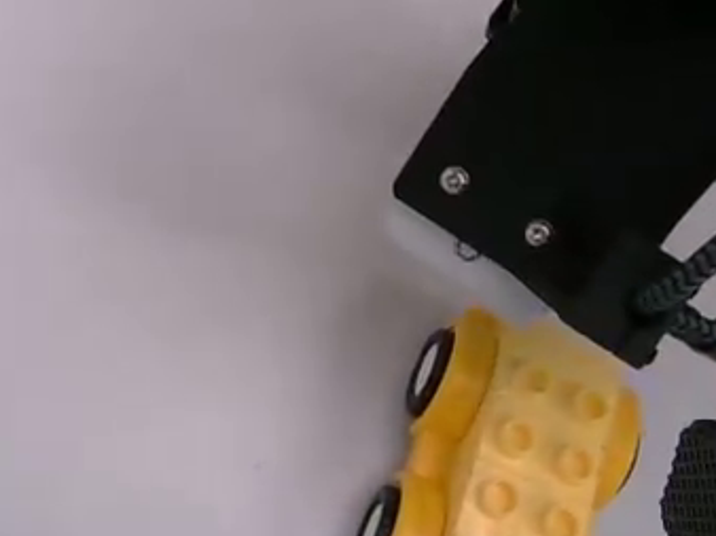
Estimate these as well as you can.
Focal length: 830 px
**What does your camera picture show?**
It shows a yellow, studded toy block with black and white wheels on a pale surface, next to a black gripper part.

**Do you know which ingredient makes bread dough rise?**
Yeast

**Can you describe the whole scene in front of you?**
I see a plain, pale surface with a yellow toy block on wheels near the bottom, partly cut off by the edge of the view. A black gripper part with screws reaches in from the upper right, with a dark braided cord beside it. The left side of the surface is empty.

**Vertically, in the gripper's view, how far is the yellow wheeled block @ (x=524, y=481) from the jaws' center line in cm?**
down 8.8

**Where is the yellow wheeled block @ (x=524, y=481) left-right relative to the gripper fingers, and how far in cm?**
right 6.3

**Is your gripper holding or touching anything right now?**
I can't tell for sure, because the black gripper part overlaps the end of the yellow toy in my view and any contact is hidden.

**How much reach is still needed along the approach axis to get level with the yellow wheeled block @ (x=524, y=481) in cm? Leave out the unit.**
8.2

